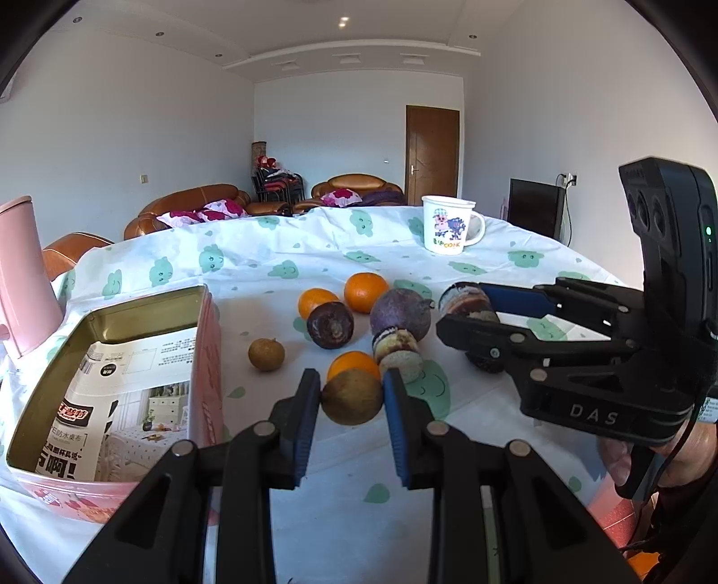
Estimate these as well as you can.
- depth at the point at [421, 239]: 0.5 m.
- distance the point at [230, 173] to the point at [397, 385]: 4.4 m.
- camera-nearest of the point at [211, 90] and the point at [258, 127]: The point at [211, 90].
